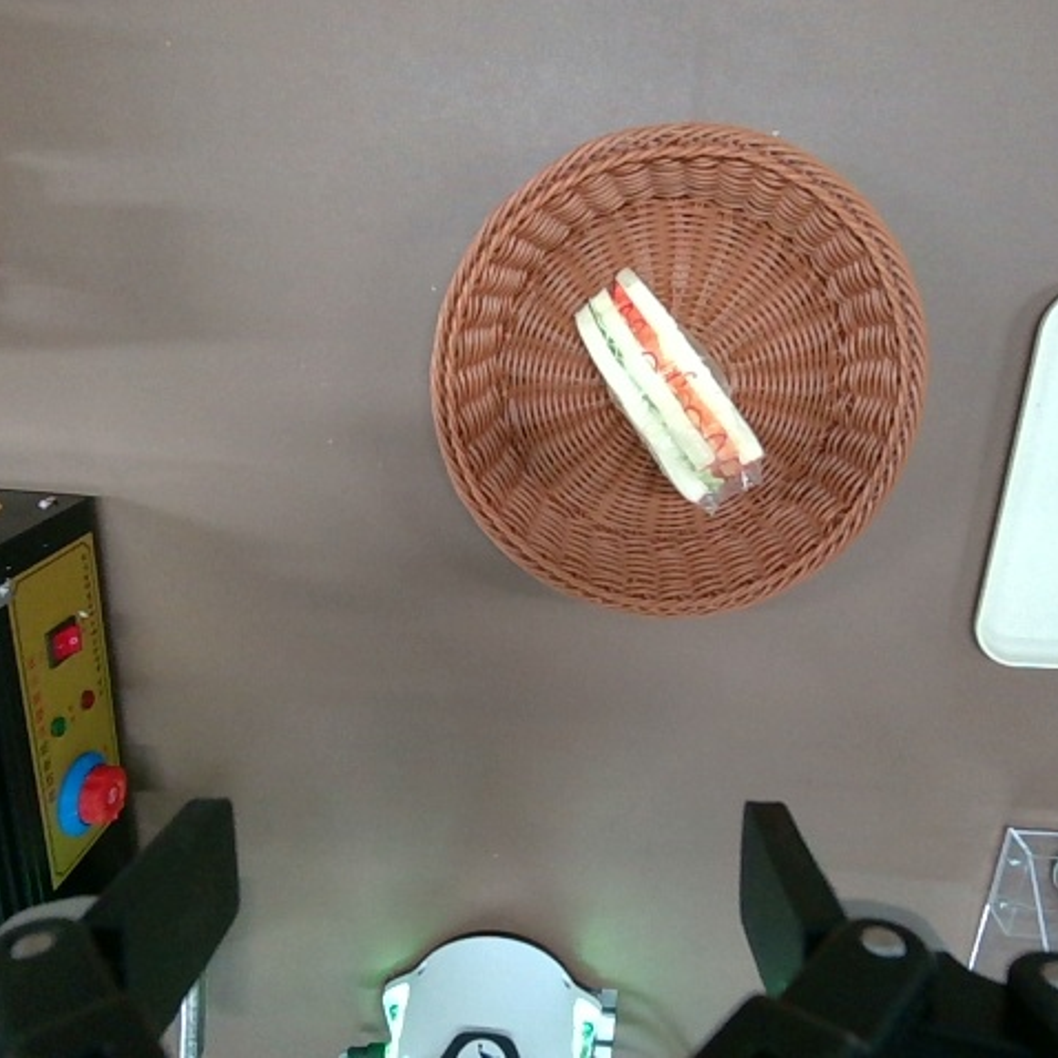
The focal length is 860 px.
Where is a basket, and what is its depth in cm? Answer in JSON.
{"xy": [512, 439], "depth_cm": 56.8}
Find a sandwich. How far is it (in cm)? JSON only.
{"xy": [669, 392], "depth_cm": 47.6}
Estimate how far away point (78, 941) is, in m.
0.11
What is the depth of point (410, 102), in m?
0.52
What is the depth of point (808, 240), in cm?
51.1
